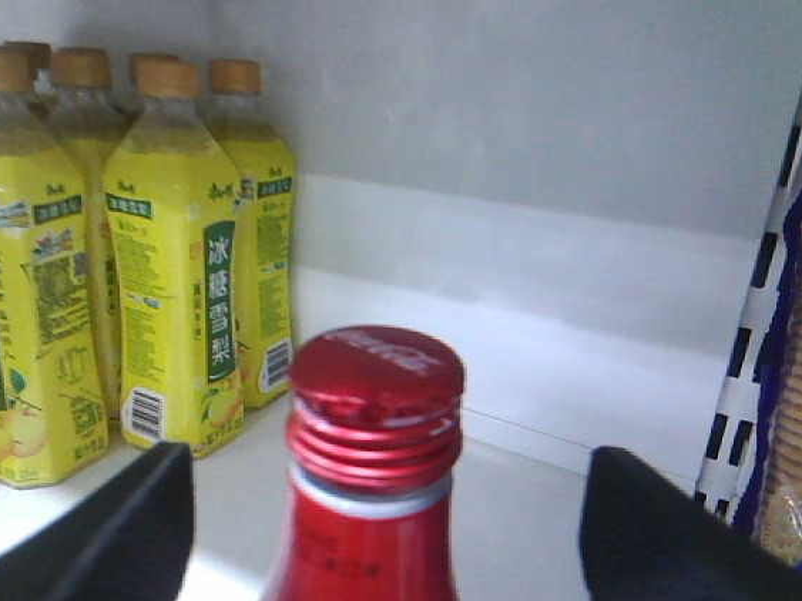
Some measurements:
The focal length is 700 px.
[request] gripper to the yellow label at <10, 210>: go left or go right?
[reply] Left.
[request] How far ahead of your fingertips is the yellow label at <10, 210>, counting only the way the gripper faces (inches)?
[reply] 8.5 inches.
